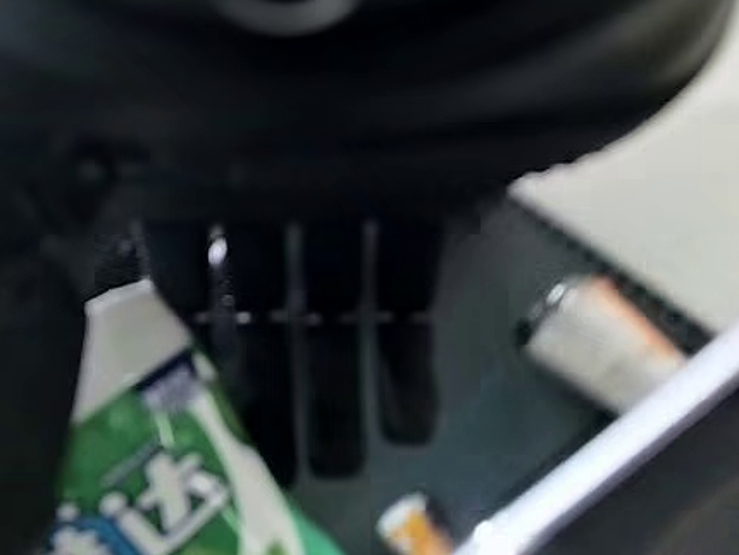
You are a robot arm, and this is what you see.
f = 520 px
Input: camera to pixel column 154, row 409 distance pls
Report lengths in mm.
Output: 73 millimetres
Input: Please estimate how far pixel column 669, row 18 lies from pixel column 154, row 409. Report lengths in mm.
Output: 76 millimetres
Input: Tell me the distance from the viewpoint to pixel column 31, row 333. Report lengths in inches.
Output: 2.3 inches
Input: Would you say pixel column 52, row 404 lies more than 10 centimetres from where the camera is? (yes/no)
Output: no
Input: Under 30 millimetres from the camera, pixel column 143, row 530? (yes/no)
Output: no
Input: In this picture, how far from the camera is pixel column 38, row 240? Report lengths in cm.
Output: 5.9 centimetres
